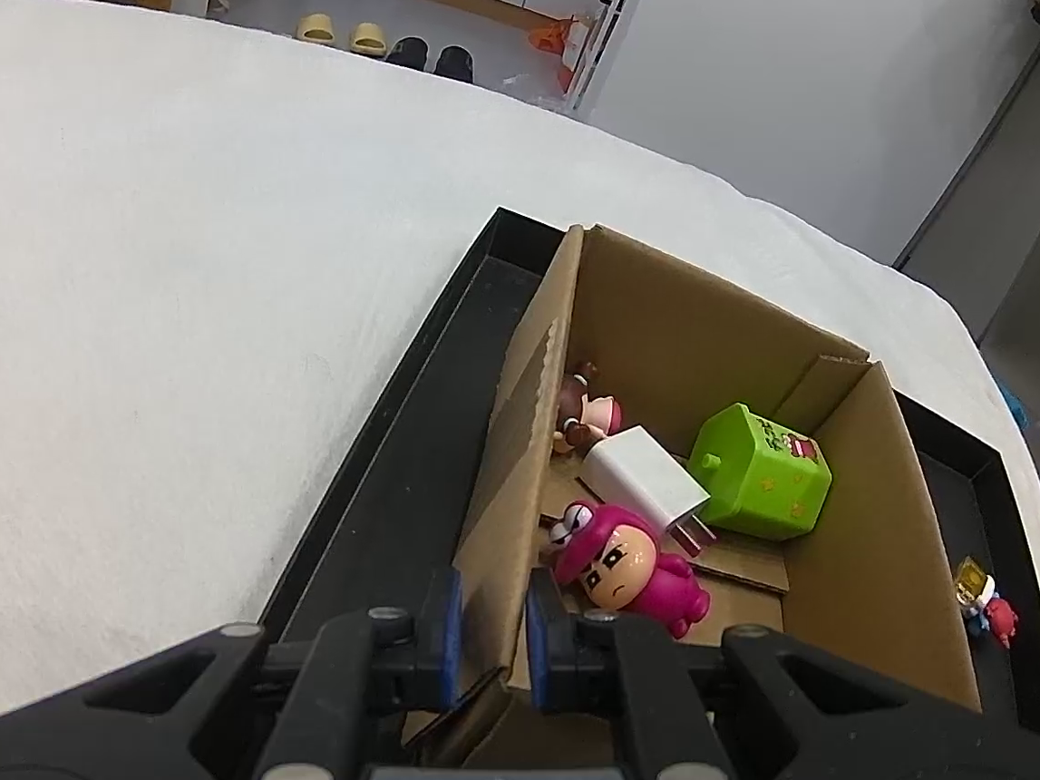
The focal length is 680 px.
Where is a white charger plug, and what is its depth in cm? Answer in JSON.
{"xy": [648, 486], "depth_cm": 28.1}
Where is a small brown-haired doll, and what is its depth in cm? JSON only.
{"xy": [589, 409], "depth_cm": 30.2}
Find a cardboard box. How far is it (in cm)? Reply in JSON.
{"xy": [889, 536], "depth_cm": 23.3}
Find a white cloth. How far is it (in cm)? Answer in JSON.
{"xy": [95, 327], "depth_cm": 28.3}
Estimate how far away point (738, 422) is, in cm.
29.4
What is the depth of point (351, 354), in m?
0.32
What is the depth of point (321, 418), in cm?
29.1
